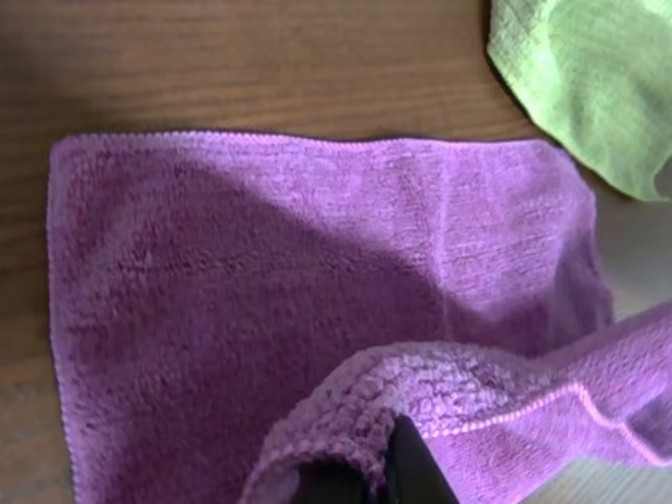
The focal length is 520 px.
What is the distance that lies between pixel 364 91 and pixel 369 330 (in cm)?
11.0

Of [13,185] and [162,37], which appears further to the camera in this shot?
[162,37]

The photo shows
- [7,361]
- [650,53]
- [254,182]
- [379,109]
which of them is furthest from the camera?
[650,53]

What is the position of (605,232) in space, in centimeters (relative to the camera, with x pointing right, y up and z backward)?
(18.0, 1.3, -33.3)

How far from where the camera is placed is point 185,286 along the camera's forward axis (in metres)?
0.178

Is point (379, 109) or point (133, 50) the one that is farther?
point (379, 109)

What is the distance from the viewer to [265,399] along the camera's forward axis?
0.184 metres

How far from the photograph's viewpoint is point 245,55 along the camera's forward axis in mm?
210

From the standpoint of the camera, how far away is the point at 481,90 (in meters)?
0.289

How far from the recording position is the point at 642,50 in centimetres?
32.3

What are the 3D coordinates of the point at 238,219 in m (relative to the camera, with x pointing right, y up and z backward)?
(-0.035, 0.012, -0.192)

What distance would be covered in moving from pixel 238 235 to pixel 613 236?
26.6cm

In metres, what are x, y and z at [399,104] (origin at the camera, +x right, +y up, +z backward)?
(0.031, 0.072, -0.251)

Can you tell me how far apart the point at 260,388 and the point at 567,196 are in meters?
0.216

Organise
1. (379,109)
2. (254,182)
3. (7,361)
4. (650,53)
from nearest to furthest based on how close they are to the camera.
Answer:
1. (7,361)
2. (254,182)
3. (379,109)
4. (650,53)

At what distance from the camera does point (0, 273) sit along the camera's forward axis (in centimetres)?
15.2

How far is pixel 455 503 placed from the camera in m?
0.062

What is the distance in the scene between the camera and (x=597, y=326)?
0.969 feet

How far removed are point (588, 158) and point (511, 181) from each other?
0.264 feet

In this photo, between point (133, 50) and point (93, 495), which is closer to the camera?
point (93, 495)

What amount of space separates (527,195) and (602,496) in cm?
17.5

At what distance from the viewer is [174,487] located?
0.535ft

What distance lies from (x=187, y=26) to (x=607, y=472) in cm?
31.0
